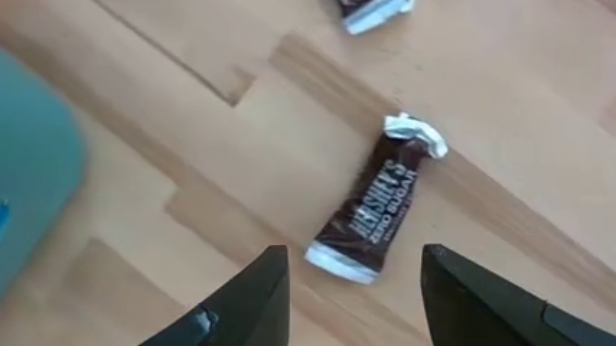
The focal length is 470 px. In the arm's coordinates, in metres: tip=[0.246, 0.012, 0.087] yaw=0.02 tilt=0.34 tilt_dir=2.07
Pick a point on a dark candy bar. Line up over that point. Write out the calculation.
Dark candy bar: at (349, 248)
Where the gripper would land: (383, 222)
Error right in the image ~ -0.014 m
Error up in the image ~ -0.012 m
Image right, in the arm's axes = (cos(yaw), sin(yaw)) = (cos(0.02), sin(0.02)) = (1.000, 0.020)
Image up, in the arm's axes = (-sin(yaw), cos(yaw)) = (-0.020, 1.000)
Move = error right * image right + error up * image up = -0.014 * (1.000, 0.020) + (-0.012) * (-0.020, 1.000) = (-0.014, -0.012) m
Target = tip + move = (0.246, 0.012) + (-0.014, -0.012) = (0.232, 0.000) m
Distance to move = sqrt((-0.014)**2 + (-0.012)**2) = 0.018 m
Lined up before moving (within 0.02 m)? 0.018 < 0.02, so yes
